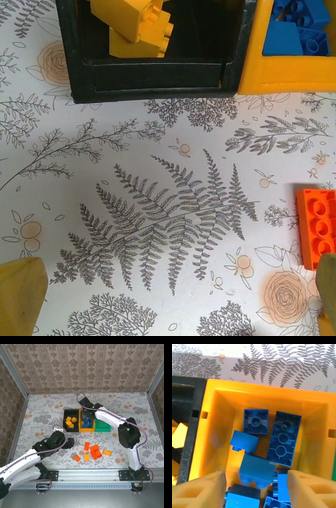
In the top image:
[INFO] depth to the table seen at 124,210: 0.20 meters.
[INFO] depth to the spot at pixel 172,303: 0.19 meters.
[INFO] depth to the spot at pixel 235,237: 0.21 meters.
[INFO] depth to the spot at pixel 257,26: 0.18 meters.
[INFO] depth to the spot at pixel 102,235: 0.19 meters.
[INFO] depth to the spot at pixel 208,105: 0.23 meters.
